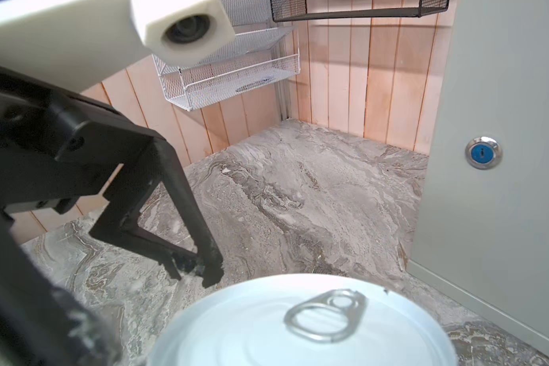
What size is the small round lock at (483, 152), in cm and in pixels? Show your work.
True size ~ 2.6 cm
Opposite edges: (481, 137), (486, 168)
Size in the image = sqrt((486 - 481)**2 + (168 - 137)**2) = 31 px
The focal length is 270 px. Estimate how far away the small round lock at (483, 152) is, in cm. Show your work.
Distance = focal length * true size / size in the image = 270 * 2.6 / 31 = 22.6 cm
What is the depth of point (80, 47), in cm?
10.0
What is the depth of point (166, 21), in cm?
8.9
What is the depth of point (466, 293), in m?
0.290
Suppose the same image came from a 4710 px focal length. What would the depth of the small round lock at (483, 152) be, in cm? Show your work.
Distance = focal length * true size / size in the image = 4710 * 2.6 / 31 = 395.0 cm
